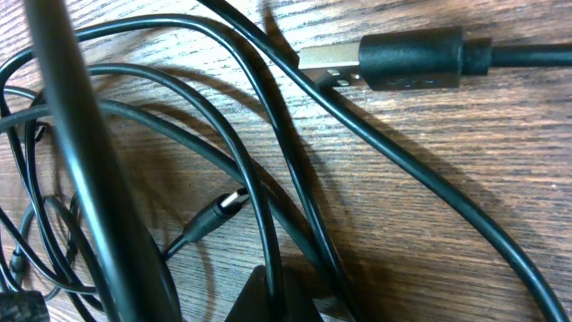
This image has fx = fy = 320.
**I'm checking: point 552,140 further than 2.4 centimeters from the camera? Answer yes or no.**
yes

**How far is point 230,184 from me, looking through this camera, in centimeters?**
approx. 9.8 centimeters

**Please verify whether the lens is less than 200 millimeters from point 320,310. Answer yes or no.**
yes

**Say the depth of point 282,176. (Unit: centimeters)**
approx. 8.8 centimeters

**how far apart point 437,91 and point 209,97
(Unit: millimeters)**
approx. 60 millimeters

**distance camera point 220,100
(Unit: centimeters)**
approx. 9.2 centimeters

